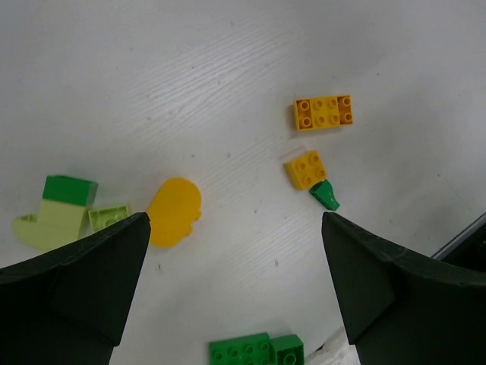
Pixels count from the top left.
Question: What's the approach-axis offset to the small orange brick near (306, 169) from the fingertips? Answer in a sentence.
Answer: Along the tool axis, the small orange brick near (306, 169) sits beyond the tool tip by 12cm.

Question: From the wrist camera view, how far is the dark green brick near (254, 351) from the fingertips? Reply in plain English.
Answer: Straight-line range from the fingertips to the dark green brick near (254, 351): 22cm.

Question: Left or right: where is the orange flat brick near (323, 112) relative to the jaws? Answer in a sentence.
Answer: To bring the tool in line with the orange flat brick near (323, 112), nudge it right.

Question: Is the gripper pointing at the small orange brick near (306, 169) tightly enough, meaning within 5cm? Answer yes or no.
Answer: No

Question: In the left-right direction, how far is the pale yellow-and-green brick near (57, 213) from the fingers? Answer in a sentence.
Answer: The sideways correction needed to align the end effector with the pale yellow-and-green brick near (57, 213) is 14cm left.

Question: Along the gripper's pointing direction, how far is the fingertip plane from the pale yellow-and-green brick near (57, 213)? Answer in a sentence.
Answer: The fingertips would draw level with the pale yellow-and-green brick near (57, 213) after a forward move of 5cm.

